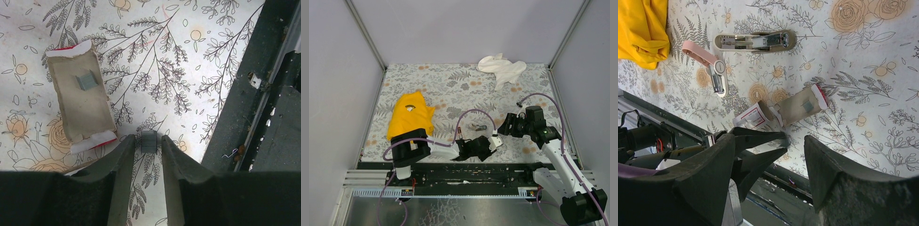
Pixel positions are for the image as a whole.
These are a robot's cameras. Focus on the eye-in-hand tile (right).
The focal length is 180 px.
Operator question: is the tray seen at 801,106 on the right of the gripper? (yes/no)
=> Yes.
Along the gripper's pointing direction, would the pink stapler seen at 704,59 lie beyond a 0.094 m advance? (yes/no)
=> Yes.
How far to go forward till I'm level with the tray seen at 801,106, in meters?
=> 0.10
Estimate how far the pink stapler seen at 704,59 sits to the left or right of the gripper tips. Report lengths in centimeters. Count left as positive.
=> 11
